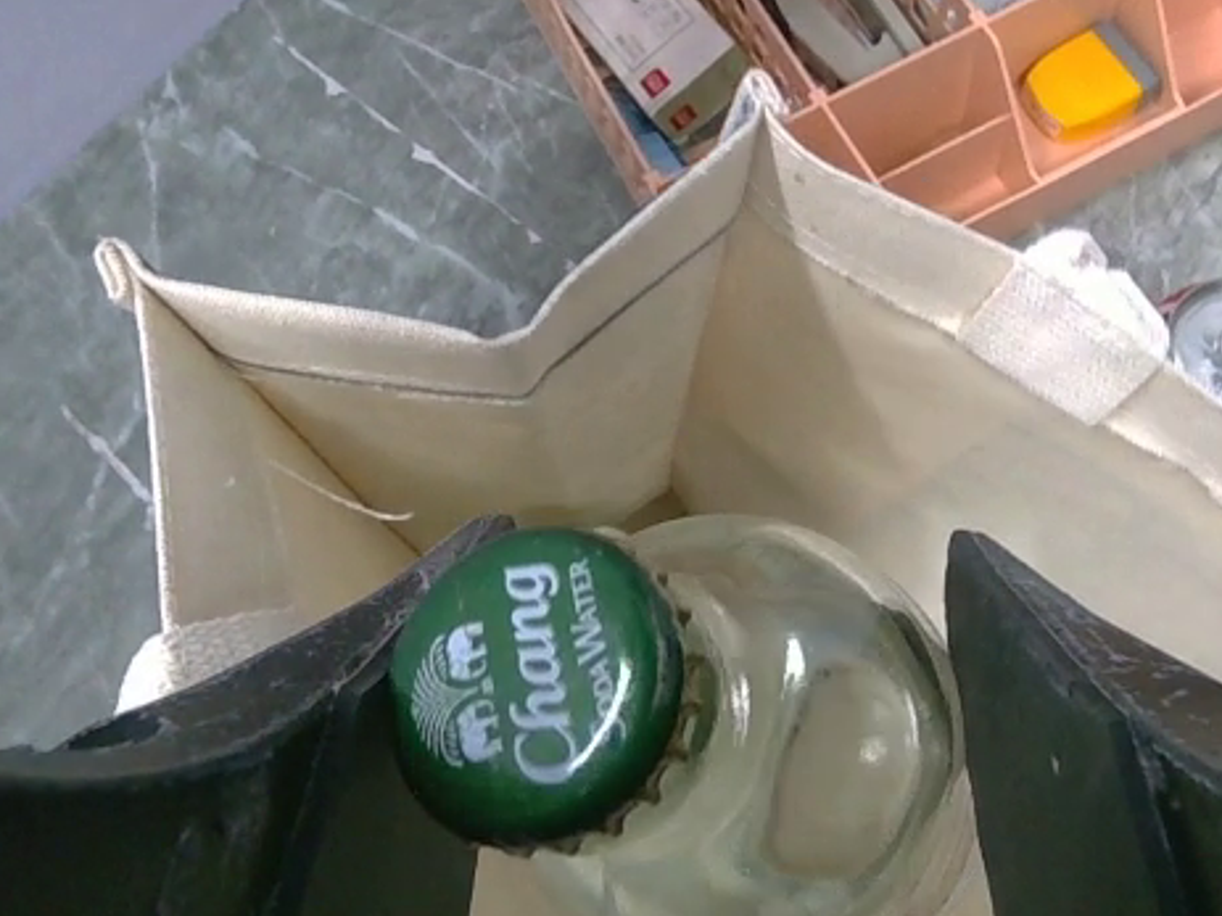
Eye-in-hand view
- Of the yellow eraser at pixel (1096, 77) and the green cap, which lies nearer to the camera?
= green cap
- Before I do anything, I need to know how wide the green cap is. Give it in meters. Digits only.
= 0.024
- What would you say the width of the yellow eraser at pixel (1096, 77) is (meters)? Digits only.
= 0.058
